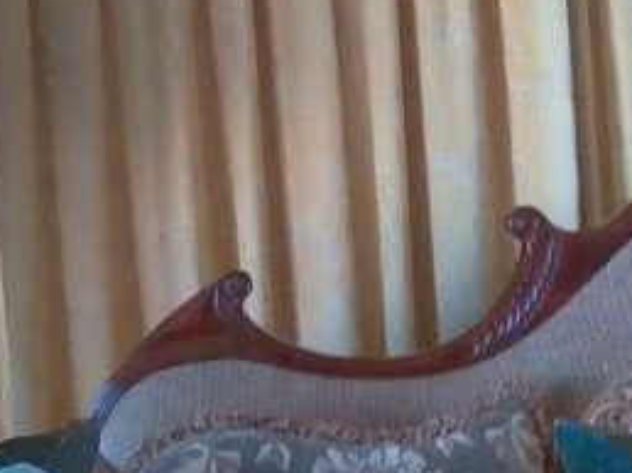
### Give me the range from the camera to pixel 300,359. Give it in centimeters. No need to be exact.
about 183 centimeters

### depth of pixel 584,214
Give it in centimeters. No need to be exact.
about 229 centimeters

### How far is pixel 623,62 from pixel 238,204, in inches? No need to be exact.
about 39 inches

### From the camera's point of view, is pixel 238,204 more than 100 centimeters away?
yes

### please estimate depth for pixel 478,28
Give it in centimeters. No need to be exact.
about 232 centimeters

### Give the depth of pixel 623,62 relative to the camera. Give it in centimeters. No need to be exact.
about 237 centimeters

